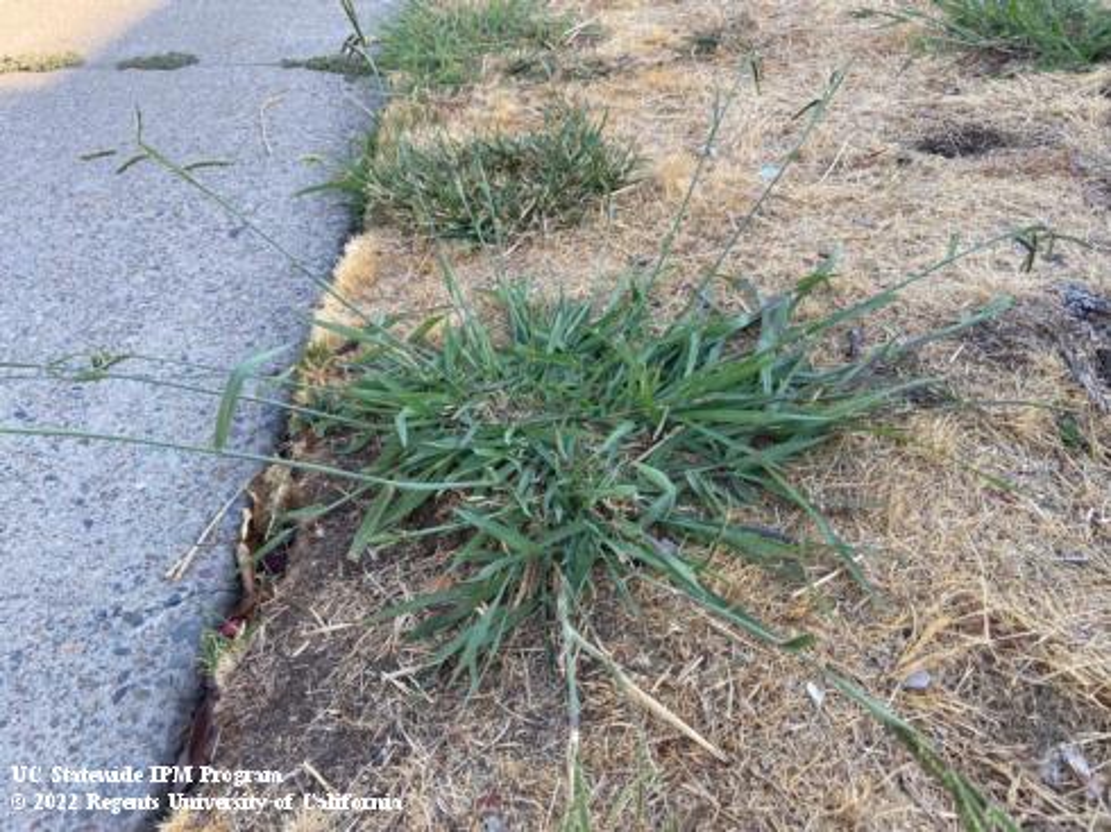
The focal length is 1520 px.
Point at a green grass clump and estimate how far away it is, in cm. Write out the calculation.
Location: (599, 447)
Edges: (363, 474), (921, 384)
Span in the image = sqrt((921 - 363)**2 + (474 - 384)**2) = 565 px
True span ~ 46.6 cm
Distance from the camera = focal length * true span / span in the image = 1520 * 46.6 / 565 = 125.4 cm
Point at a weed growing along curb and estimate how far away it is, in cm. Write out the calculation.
Location: (497, 180)
Edges: (366, 198), (635, 162)
Span in the image = sqrt((635 - 366)**2 + (198 - 162)**2) = 271 px
True span ~ 29.5 cm
Distance from the camera = focal length * true span / span in the image = 1520 * 29.5 / 271 = 165.5 cm
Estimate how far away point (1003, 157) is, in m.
1.657
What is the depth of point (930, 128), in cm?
173.9
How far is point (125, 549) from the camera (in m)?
1.290
